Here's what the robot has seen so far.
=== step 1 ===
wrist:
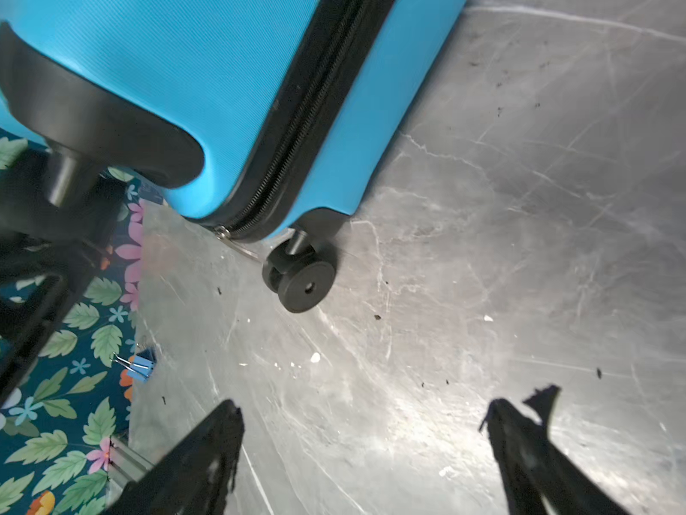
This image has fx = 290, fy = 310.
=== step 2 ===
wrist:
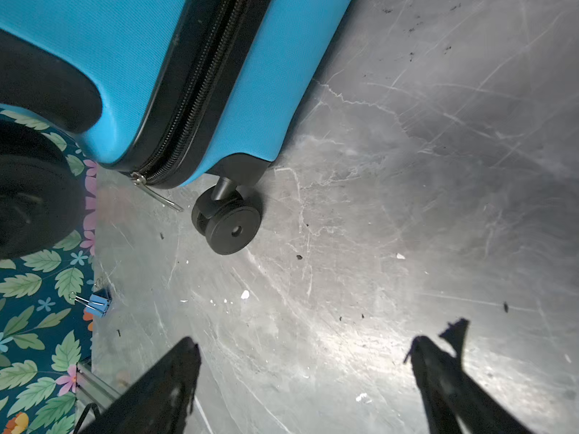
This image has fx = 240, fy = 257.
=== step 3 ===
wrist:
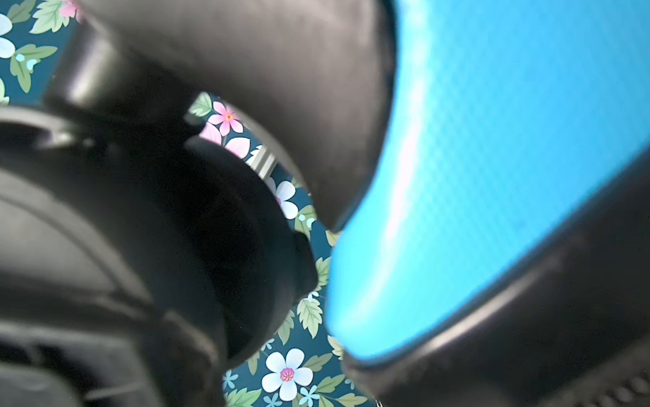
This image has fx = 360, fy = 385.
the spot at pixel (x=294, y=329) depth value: 0.680 metres.
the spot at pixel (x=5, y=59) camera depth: 0.727 metres.
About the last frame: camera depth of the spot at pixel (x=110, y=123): 0.075 metres.
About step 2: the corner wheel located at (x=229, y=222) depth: 0.238 metres.
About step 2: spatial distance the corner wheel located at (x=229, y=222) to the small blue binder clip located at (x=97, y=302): 0.446 metres.
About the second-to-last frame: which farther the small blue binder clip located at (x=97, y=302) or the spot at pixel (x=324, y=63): The small blue binder clip located at (x=97, y=302).
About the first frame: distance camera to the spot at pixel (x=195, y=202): 0.172 metres.
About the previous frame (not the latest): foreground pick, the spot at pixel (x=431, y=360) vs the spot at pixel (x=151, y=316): The spot at pixel (x=431, y=360).
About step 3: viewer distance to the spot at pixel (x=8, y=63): 0.726 metres.
